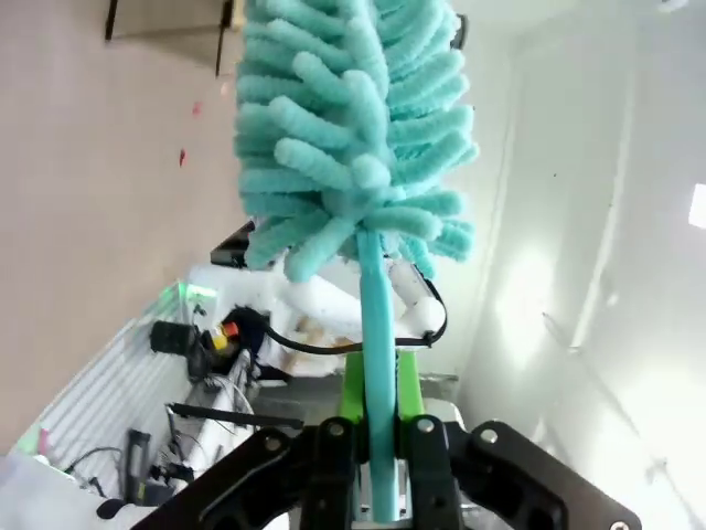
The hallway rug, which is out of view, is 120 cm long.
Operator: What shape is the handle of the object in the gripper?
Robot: It is a long, straight, narrow stick.
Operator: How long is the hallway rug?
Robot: 120 cm
Operator: In this picture, how far from the camera is the teal fluffy duster located at 353,133, in cm? Digits only.
Robot: 12.2
Operator: i need the depth for the surface at 230,78
Answer in cm. Digits only.
Robot: 80.1
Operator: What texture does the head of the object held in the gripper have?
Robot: Soft and fluffy
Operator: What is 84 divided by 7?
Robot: 12
Operator: How far into the scene is the surface at 589,308, counting from the camera, in cm? Digits only.
Robot: 214.0
Operator: Range to the surface at 524,244, in cm? Digits only.
Robot: 317.1
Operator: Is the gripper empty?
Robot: No, it isn't
